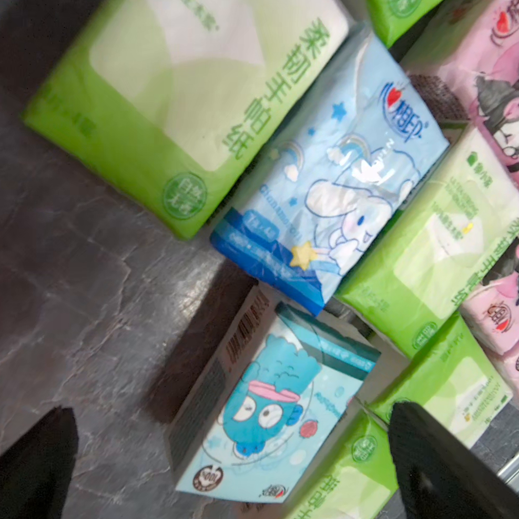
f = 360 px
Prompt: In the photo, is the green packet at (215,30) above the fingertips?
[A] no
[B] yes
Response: B

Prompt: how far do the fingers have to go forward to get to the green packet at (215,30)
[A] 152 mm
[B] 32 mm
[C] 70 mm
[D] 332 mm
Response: B

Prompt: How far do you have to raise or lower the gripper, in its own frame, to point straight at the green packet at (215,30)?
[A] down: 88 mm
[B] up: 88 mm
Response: B

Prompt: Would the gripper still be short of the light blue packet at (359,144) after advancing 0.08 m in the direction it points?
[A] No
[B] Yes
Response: A

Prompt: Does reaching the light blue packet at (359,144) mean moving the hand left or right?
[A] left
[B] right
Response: B

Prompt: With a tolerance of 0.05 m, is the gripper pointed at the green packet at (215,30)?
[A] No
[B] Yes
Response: A

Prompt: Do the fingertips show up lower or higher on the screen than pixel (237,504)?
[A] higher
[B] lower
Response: A

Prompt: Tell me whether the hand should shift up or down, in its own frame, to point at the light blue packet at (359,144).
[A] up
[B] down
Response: A

